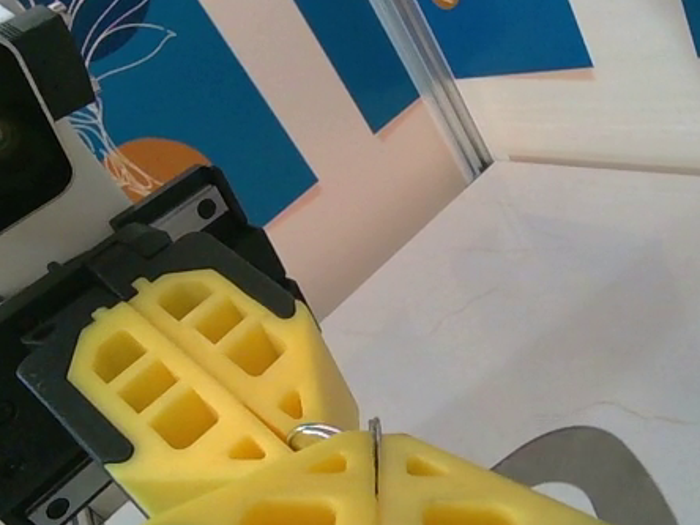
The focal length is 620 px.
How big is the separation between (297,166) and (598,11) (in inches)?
16.25

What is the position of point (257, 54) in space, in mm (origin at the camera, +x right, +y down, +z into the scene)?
(-117, -265, 782)

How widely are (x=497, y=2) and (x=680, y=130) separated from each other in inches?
10.19

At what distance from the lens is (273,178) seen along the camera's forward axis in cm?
82.3

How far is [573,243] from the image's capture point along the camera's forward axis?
0.671 m

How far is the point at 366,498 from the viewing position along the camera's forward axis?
0.235 feet

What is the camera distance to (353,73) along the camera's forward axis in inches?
33.56

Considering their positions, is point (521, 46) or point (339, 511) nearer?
point (339, 511)

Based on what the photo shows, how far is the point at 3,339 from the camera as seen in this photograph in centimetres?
14.5

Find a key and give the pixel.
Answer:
[376,429]

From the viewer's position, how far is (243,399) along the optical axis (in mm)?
123

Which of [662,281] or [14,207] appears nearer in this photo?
[14,207]

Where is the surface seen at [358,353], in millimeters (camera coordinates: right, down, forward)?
(11, 106, 725)

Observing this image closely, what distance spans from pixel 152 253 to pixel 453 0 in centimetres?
73.6

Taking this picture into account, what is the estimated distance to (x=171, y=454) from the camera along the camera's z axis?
0.116m

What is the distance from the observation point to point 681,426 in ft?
1.450

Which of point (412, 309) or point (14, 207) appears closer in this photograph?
point (14, 207)

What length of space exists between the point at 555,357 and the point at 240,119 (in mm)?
479
